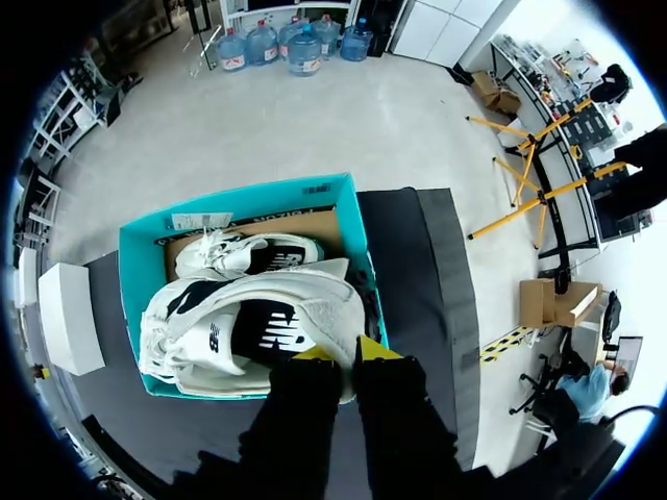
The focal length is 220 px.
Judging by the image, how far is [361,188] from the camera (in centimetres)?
130.4

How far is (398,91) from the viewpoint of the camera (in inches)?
59.60

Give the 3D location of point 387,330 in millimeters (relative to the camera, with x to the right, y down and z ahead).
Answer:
(78, 153, 426)

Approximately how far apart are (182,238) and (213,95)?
70.43 inches

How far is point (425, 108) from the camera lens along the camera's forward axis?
1.533 metres

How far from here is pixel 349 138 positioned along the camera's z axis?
134.6 centimetres

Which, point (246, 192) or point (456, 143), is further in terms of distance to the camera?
point (456, 143)

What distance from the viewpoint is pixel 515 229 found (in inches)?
59.41

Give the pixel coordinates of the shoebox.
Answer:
(133, 273)

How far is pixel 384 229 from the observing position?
1.484ft

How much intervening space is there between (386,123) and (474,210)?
3.102 feet

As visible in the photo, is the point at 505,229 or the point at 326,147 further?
the point at 505,229

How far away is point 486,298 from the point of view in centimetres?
136.0

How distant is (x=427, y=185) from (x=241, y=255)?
1404mm

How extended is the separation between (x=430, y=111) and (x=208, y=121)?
185.3 centimetres

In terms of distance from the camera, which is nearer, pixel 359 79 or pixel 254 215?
pixel 254 215

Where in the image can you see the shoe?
(251, 328)

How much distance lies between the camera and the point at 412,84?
1566 mm

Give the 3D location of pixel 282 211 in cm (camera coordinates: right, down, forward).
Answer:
(-11.9, -8.0, 37.7)
